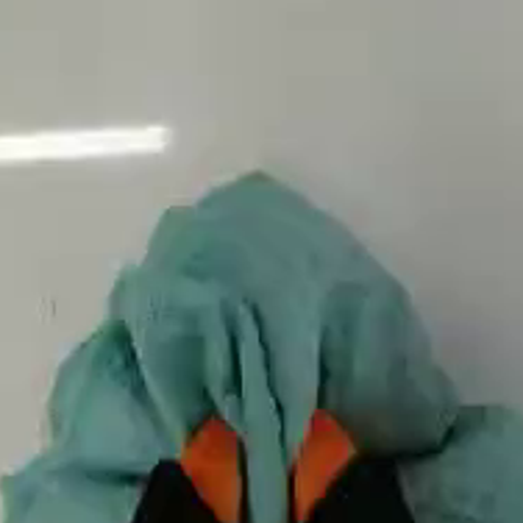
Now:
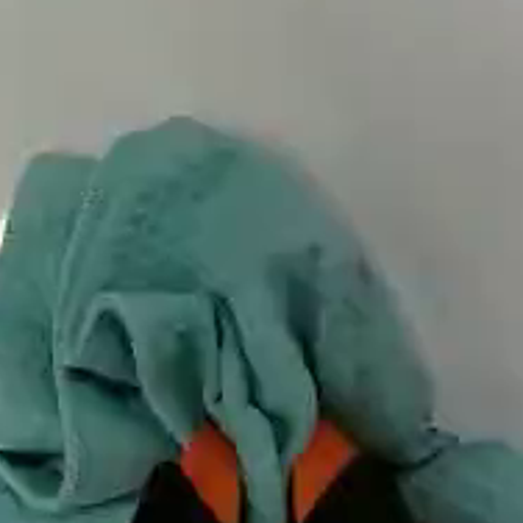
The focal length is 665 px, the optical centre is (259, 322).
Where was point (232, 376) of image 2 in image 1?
moved
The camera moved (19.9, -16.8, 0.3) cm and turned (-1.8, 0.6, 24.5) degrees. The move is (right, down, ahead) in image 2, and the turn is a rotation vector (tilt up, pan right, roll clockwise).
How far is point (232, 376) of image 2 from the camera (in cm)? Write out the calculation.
Match in image 1: it moved, so can't triangulate
Depth by eye ~ 15.2 cm
